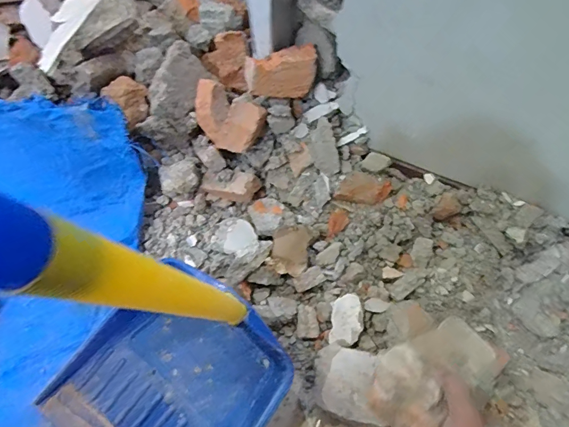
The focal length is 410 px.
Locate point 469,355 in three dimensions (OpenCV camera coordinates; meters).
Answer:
(0.215, 0.164, 0.467)

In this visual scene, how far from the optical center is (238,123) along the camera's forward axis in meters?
0.591

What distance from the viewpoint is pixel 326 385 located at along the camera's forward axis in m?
0.526

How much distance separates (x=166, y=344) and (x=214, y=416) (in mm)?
117

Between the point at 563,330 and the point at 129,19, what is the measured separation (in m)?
0.781

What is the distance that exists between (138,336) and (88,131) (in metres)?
0.318

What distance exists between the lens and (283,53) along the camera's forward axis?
23.05 inches

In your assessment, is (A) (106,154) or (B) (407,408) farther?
(A) (106,154)

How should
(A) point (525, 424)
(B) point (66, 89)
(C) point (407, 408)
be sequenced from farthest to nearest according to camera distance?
(B) point (66, 89) → (A) point (525, 424) → (C) point (407, 408)

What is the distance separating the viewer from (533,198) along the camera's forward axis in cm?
58.2

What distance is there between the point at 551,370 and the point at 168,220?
24.64 inches

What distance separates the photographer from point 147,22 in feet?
2.294

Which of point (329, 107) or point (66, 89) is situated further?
point (66, 89)

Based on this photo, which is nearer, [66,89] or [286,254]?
[286,254]

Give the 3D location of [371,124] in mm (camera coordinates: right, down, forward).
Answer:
(130, -133, 608)

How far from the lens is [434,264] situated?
2.117 feet

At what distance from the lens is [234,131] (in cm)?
59.5

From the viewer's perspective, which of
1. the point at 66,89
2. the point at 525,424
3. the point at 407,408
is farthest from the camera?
the point at 66,89

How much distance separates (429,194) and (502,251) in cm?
13.7

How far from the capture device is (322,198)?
2.052ft

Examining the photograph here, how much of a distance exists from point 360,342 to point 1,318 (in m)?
0.544

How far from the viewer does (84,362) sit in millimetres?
569

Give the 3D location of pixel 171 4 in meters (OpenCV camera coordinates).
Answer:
(-0.193, -0.357, 0.700)
